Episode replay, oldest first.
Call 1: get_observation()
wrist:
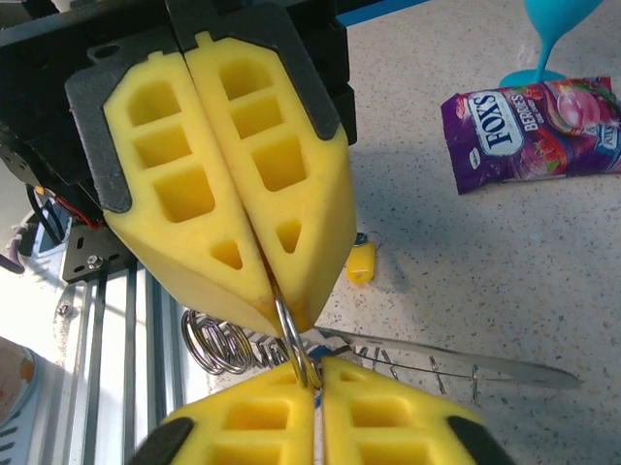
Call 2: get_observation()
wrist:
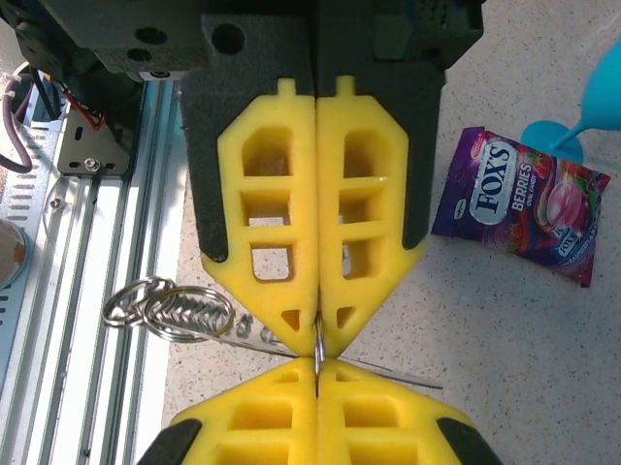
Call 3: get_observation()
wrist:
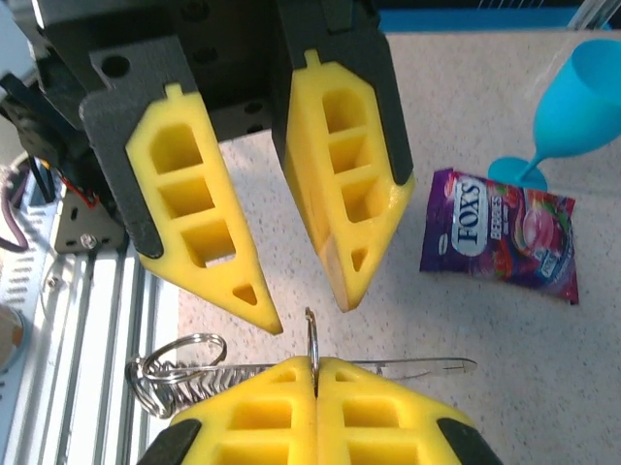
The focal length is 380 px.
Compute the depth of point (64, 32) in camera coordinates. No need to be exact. That's 84 mm.
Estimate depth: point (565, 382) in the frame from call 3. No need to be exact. Estimated at 366 mm.
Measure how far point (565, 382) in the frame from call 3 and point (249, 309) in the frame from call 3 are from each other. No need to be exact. Close to 397 mm.
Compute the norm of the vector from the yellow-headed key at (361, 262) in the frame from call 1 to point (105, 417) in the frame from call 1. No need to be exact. Around 226 mm, point to point.
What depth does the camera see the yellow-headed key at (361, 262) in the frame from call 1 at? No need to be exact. 310 mm or so.
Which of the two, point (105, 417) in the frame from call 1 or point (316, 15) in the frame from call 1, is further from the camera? Point (105, 417) in the frame from call 1, by depth.
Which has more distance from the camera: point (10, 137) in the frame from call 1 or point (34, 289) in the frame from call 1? It's point (34, 289) in the frame from call 1.
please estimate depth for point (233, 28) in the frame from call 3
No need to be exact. 98 mm from the camera.
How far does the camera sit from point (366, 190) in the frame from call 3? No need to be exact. 103 mm, roughly.
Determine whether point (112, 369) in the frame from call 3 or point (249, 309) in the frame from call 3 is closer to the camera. That would be point (249, 309) in the frame from call 3.
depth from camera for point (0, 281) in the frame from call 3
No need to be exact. It's about 374 mm away.
